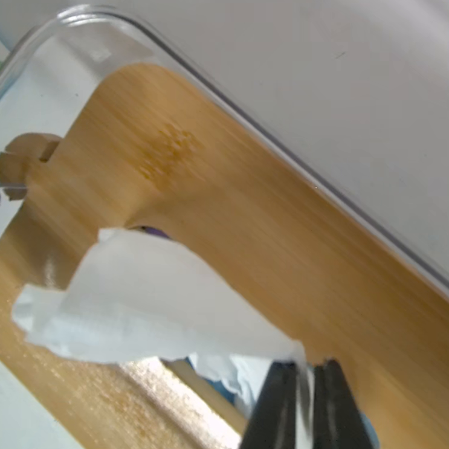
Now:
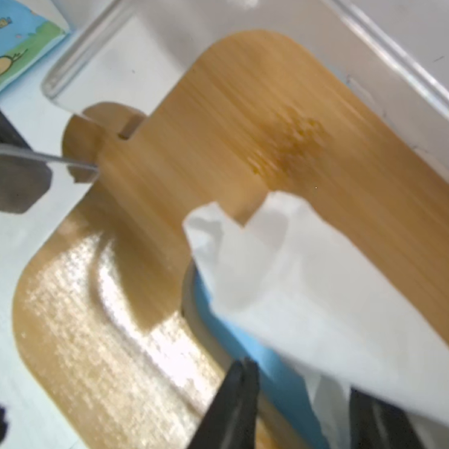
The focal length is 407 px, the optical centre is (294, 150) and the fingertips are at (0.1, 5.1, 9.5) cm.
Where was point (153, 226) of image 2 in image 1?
[73, 229]
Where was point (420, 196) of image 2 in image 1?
[272, 185]
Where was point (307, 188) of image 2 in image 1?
[185, 186]
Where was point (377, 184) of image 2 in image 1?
[237, 178]
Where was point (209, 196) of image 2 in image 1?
[111, 199]
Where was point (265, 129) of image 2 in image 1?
[151, 142]
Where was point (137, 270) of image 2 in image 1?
[62, 263]
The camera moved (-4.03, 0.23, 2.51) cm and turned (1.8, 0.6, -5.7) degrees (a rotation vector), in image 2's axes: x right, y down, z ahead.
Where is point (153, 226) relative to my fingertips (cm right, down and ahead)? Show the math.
In image 1: (73, 229)
Lens distortion: small
With the camera's turn undone = (73, 229) rotated by (-1.8, -0.6, 5.7) degrees = (59, 220)
Disparity in x = 59 - 153 = -94 px
Pixels from centre = 59 - 294 = -235 px
Depth = (focal length × move right - pixels from centre × move ahead) / disparity = (407 × (-4.03) - (-235) × 2.51) / (-94) = (-1640.21 - (-589.85)) / (-94) = -1050.36 / (-94) = 11.2 cm
Right of the camera = (x - centre x) × depth / focal length = (153 - 294) × 11.2 / 407 = -3.9 cm
Down from the camera = (y - centre y) × depth / focal length = (226 - 150) × 11.2 / 407 = 2.1 cm
From the fingertips = (right, down, depth) - fingertips = (-3.9, 2.1, 11.2) - (0.1, 5.1, 9.5) = (-4.0, -3.0, 1.7) cm
Between the fingers? no
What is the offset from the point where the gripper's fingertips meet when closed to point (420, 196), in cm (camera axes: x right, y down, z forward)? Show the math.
In image 1: (272, 185)
Lens distortion: small
With the camera's turn undone = (272, 185) rotated by (-1.8, -0.6, 5.7) degrees = (264, 195)
Disparity in x = 264 - 420 = -156 px
Pixels from centre = 264 - 294 = -30 px
Depth = (focal length × move right - pixels from centre × move ahead) / disparity = (407 × (-4.03) - (-30) × 2.51) / (-156) = (-1640.21 - (-75.3)) / (-156) = -1564.91 / (-156) = 10.0 cm
Right of the camera = (x - centre x) × depth / focal length = (420 - 294) × 10.0 / 407 = 3.1 cm
Down from the camera = (y - centre y) × depth / focal length = (196 - 150) × 10.0 / 407 = 1.1 cm
From the fingertips = (right, down, depth) - fingertips = (3.1, 1.1, 10.0) - (0.1, 5.1, 9.5) = (3.0, -4.0, 0.5) cm
Between the fingers? no
